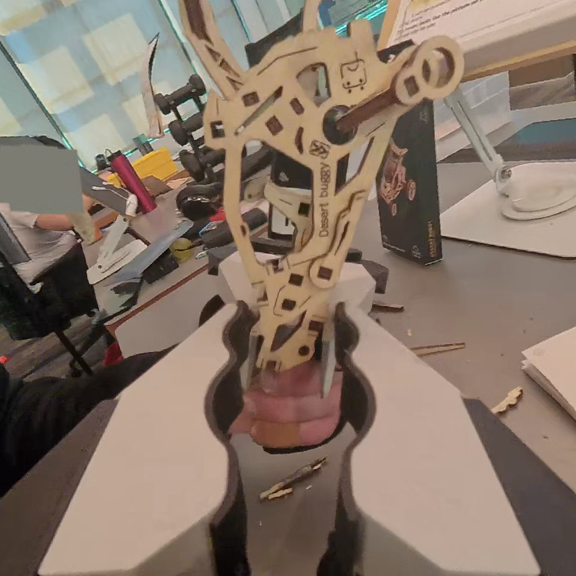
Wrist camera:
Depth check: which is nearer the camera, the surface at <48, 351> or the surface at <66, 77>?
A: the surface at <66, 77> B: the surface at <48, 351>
B
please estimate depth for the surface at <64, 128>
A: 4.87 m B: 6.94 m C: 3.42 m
A
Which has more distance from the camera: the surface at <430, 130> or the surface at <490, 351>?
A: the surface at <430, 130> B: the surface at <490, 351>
A
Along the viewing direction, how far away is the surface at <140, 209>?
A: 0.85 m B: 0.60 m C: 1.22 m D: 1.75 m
D
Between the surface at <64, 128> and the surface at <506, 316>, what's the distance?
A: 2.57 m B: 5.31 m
B
